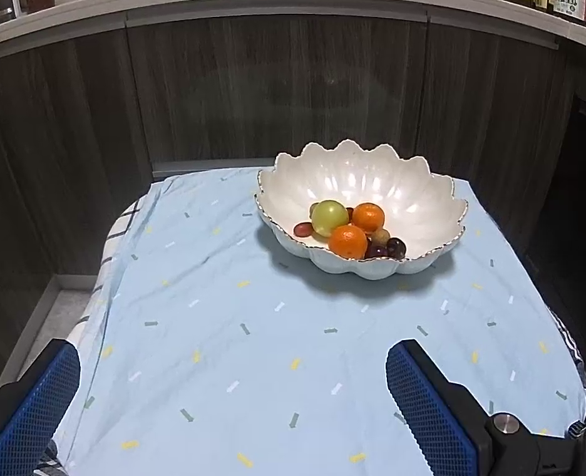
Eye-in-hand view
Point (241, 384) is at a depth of 344 mm.
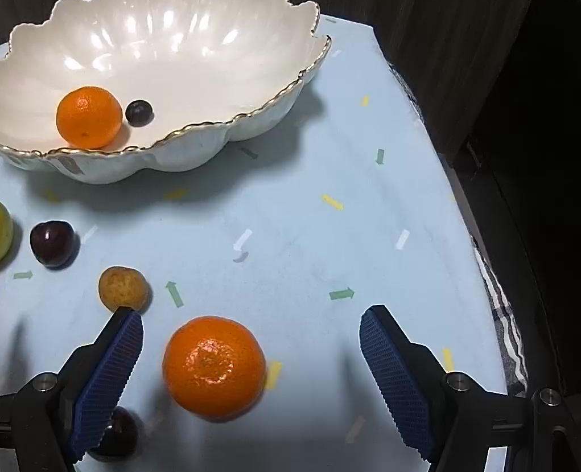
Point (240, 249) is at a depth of 200 mm.
